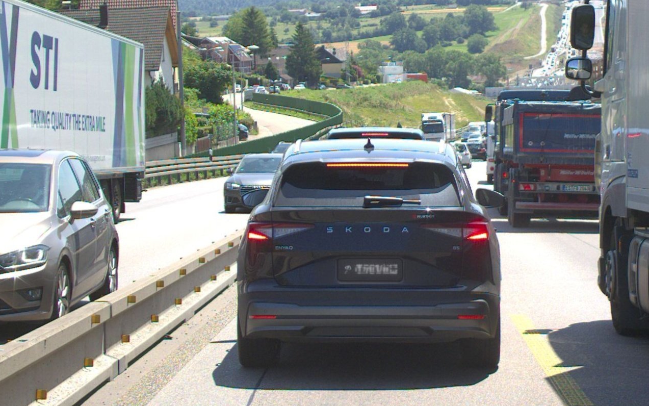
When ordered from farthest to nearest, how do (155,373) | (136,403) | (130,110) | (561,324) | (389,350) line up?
(130,110), (561,324), (155,373), (389,350), (136,403)

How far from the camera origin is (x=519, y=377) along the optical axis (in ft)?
39.0

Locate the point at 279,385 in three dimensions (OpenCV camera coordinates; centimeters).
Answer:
(-30, 118, 1147)

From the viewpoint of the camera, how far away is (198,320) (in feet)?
50.9

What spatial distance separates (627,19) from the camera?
14995 millimetres

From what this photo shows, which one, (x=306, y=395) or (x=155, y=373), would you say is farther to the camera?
(x=155, y=373)

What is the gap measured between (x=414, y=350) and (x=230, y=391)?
1.25 metres

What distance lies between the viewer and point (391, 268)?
11137 mm

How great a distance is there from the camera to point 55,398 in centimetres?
969

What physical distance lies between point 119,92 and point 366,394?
81.1 ft

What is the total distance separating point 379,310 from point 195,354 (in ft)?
8.37

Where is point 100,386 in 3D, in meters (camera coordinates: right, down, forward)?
(-1.37, 1.11, 10.71)

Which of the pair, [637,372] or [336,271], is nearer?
[336,271]

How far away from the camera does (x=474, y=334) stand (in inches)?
439

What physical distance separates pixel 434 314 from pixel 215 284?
6.17 m

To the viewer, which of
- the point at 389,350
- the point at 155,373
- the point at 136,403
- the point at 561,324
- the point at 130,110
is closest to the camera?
the point at 136,403

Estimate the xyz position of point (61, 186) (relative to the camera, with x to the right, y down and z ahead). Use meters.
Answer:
(-2.56, -0.15, 17.09)

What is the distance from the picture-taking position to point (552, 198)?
3452cm

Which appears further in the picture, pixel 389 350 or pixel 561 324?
pixel 561 324

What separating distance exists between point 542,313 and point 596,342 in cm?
245

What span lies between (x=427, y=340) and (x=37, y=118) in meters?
18.1

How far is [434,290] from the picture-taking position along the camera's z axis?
1115cm

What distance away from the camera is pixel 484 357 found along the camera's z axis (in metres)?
11.6
